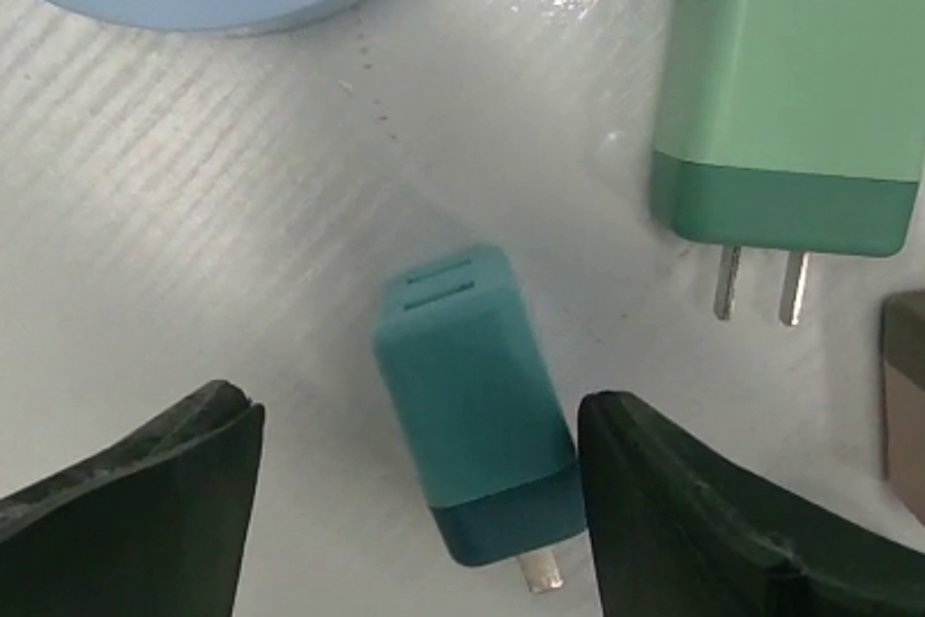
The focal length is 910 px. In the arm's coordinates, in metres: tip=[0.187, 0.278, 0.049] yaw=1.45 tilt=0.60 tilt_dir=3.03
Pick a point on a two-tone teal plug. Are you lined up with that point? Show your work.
Two-tone teal plug: pixel (461, 360)
Spot straight below the gripper: (416, 398)
Offset right in the picture: about 0.007 m
Offset up in the picture: about 0.009 m
Picture right, in the arm's axes = (cos(yaw), sin(yaw)) = (cos(1.45), sin(1.45)) = (0.121, 0.993)
Picture up, in the arm's axes = (-sin(yaw), cos(yaw)) = (-0.993, 0.121)
Move = offset right * picture right + offset up * picture up = 0.007 * (0.121, 0.993) + 0.009 * (-0.993, 0.121) = (-0.008, 0.008) m
Target = tip + move = (0.187, 0.278) + (-0.008, 0.008) = (0.179, 0.286) m
Distance to move = sqrt((-0.008)^2 + 0.008^2) = 0.011 m
Lined up (within 0.02 m)? 0.011 < 0.02, so yes
